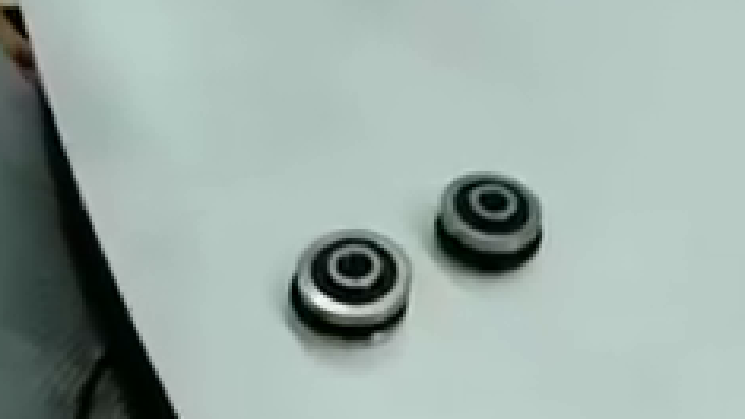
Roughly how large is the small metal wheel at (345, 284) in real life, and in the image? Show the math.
True size ≈ 4.2 cm
Endpoints: (293, 284), (410, 284)
Size in the image = 410 - 293 = 117 px
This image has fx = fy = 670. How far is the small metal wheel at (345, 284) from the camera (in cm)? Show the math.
Depth = focal length * true size / size in the image = 670 * 4.2 / 117 = 24.1 cm
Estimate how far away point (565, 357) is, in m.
0.24
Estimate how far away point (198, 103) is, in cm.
33.7
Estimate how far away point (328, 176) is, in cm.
30.3
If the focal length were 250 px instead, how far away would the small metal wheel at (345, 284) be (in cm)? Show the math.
Depth = focal length * true size / size in the image = 250 * 4.2 / 117 = 9.0 cm
